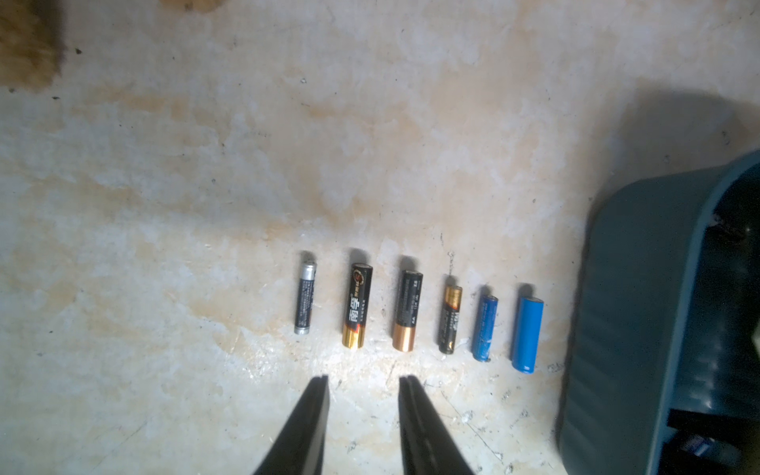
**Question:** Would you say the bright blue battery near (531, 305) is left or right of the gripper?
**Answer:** Right.

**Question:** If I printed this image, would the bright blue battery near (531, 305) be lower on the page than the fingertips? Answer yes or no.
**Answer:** No.

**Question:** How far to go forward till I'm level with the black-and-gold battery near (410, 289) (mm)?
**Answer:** About 72 millimeters.

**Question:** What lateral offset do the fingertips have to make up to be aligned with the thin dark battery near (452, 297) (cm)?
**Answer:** 5 centimeters right.

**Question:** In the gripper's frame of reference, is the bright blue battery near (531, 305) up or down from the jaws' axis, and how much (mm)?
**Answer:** 32 millimeters down.

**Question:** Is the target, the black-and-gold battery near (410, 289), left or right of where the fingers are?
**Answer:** Right.

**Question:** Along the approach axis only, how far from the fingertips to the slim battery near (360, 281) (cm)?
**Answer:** About 7 centimeters.

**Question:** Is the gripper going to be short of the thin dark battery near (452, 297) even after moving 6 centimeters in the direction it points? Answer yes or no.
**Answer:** Yes.

